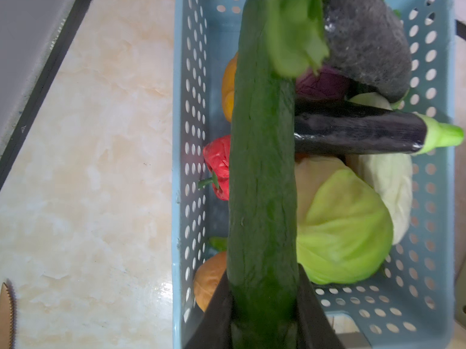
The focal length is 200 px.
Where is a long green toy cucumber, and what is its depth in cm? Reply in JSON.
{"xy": [262, 265], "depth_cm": 7.1}
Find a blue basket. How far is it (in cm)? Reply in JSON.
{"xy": [399, 306], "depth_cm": 18.7}
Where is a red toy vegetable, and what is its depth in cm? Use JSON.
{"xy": [216, 151], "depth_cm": 16.4}
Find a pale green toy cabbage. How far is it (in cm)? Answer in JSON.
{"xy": [345, 221], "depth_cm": 12.3}
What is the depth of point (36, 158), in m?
0.210
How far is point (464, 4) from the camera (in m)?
0.253
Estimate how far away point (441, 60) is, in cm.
16.2
